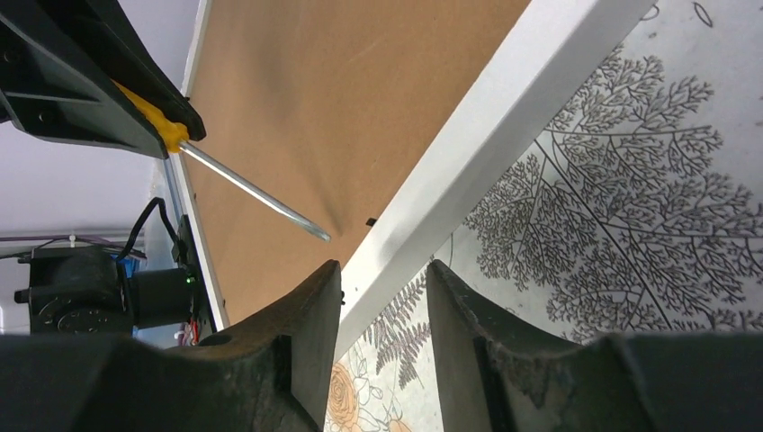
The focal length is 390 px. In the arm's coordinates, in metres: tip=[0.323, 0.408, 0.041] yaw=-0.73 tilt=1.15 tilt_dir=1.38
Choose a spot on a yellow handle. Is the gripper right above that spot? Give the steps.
Yellow handle: at (173, 130)
Going straight down, the gripper lands at: (445, 262)
Error right in the picture ≈ -0.101 m
Error up in the picture ≈ 0.065 m
Picture right, in the arm's axes = (cos(yaw), sin(yaw)) = (cos(-0.73), sin(-0.73)) = (0.745, -0.667)
Picture up, in the arm's axes = (-sin(yaw), cos(yaw)) = (0.667, 0.745)
Move = error right × picture right + error up × picture up = -0.101 × (0.745, -0.667) + 0.065 × (0.667, 0.745) = (-0.032, 0.116) m
Target = tip + move = (0.323, 0.408) + (-0.032, 0.116) = (0.291, 0.524) m
Length of the move = √((-0.032)² + 0.116²) = 0.120 m
Lined up (within 0.02 m)? 0.120 ≥ 0.02, so no
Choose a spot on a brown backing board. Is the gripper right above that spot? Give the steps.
Brown backing board: at (335, 78)
Going straight down, the gripper lands at: (445, 262)
Error right in the picture ≈ -0.052 m
Error up in the picture ≈ 0.092 m
Picture right, in the arm's axes = (cos(yaw), sin(yaw)) = (cos(-0.73), sin(-0.73)) = (0.745, -0.667)
Picture up, in the arm's axes = (-sin(yaw), cos(yaw)) = (0.667, 0.745)
Move = error right × picture right + error up × picture up = -0.052 × (0.745, -0.667) + 0.092 × (0.667, 0.745) = (0.023, 0.103) m
Target = tip + move = (0.323, 0.408) + (0.023, 0.103) = (0.346, 0.511) m
Length of the move = √(0.023² + 0.103²) = 0.106 m
Lined up (within 0.02 m)? 0.106 ≥ 0.02, so no
